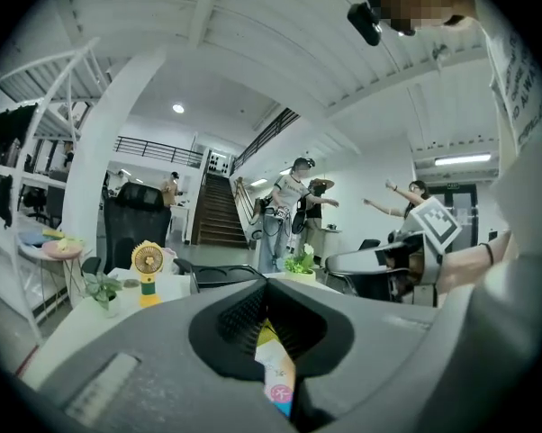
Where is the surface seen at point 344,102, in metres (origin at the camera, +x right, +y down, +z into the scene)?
(1.049, -1.612, 1.440)

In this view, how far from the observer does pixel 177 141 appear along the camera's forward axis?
5.404 m

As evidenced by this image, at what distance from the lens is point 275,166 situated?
410.8 centimetres

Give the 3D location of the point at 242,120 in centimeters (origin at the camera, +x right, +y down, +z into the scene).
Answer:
(-137.3, -471.6, 571.4)

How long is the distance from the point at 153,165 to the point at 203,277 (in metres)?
7.130

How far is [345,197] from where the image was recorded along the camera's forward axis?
2.724 meters

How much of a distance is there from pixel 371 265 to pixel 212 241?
10.734 ft

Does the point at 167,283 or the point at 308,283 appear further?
the point at 308,283

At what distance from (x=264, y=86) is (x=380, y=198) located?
8.533 feet

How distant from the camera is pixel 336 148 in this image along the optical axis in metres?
2.796

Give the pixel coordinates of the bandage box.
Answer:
(278, 379)

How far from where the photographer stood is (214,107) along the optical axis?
15.629 feet

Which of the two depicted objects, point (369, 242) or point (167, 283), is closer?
point (167, 283)

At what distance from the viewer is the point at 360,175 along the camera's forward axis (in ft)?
8.087

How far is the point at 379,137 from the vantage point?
2011mm

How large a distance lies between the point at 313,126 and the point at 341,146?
110.1 centimetres

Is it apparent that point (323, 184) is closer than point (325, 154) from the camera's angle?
Yes

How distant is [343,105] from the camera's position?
4.793 ft
